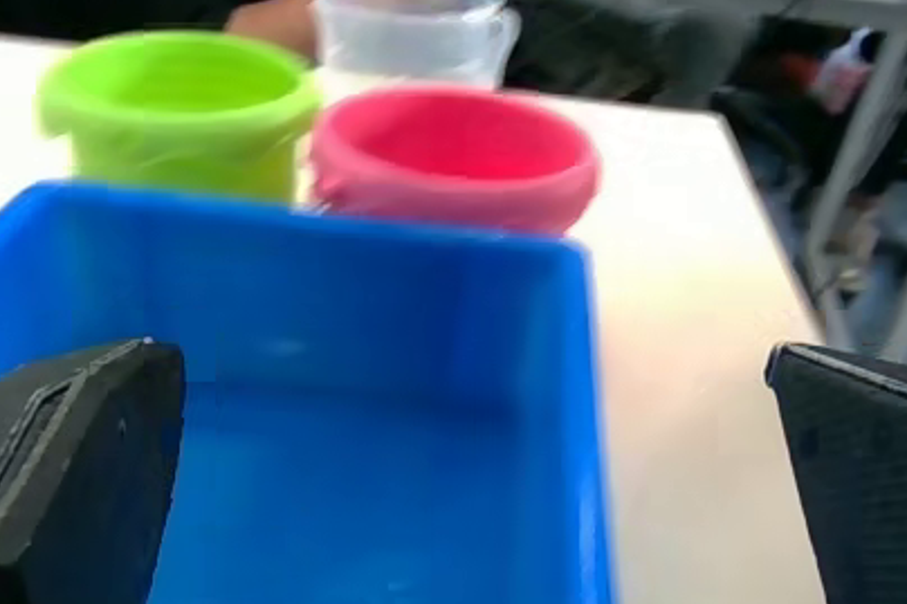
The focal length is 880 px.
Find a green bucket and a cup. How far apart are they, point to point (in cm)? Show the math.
Green bucket: pixel (140, 81), depth ≈ 39.9 cm
Cup: pixel (459, 48), depth ≈ 45.1 cm
Gap in the image plane ≈ 15.2 cm
Depth gap = 45.1 - 39.9 = 5.2 cm
Total distance = √(gap in the image plane² + depth gap²) = √(15.2² + 5.2²) = 16.1 cm
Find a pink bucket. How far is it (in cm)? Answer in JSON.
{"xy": [443, 142], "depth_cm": 39.0}
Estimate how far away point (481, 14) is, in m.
0.454
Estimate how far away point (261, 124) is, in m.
0.339
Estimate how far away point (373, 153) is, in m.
0.373
